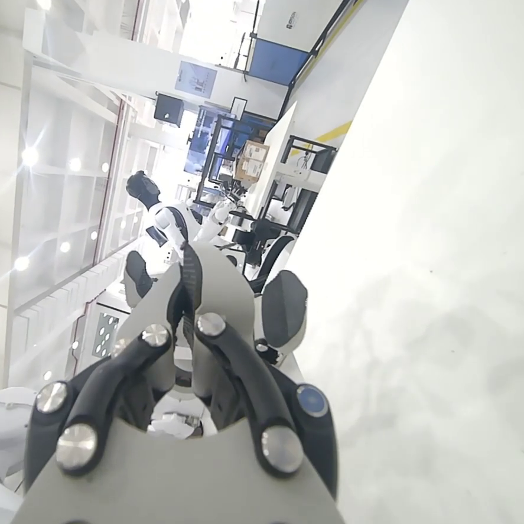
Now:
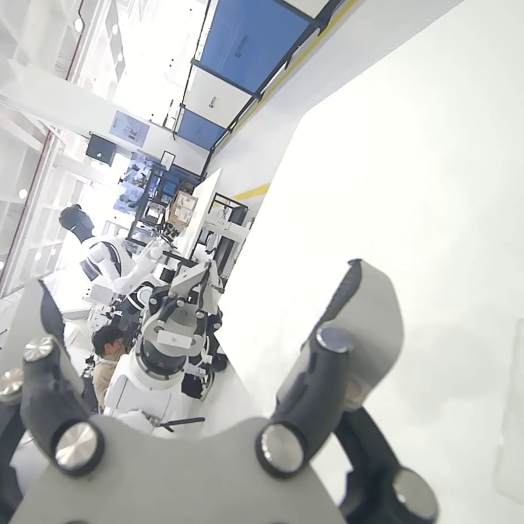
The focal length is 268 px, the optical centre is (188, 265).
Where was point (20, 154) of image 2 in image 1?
[99, 129]
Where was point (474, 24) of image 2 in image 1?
out of view
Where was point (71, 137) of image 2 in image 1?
[141, 103]
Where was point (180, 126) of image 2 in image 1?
[251, 63]
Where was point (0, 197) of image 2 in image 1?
[88, 172]
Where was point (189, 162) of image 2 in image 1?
[264, 104]
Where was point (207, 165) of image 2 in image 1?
[286, 104]
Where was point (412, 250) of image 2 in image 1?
out of view
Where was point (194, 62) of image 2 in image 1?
out of view
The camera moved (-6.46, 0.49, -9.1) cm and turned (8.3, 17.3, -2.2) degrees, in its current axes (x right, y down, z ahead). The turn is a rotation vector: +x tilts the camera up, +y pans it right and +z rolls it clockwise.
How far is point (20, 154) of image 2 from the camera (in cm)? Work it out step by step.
Same point in image 1: (99, 129)
Lens distortion: small
Without the rotation = (99, 129) rotated by (-8.3, -17.3, 2.2) degrees = (11, 153)
Shift in x = 11 - 20 = -9 px, too small to triangulate
Depth ≈ 540.8 cm
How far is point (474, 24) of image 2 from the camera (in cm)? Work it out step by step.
Same point in image 1: out of view, so can't triangulate
Depth ≈ 28.4 cm
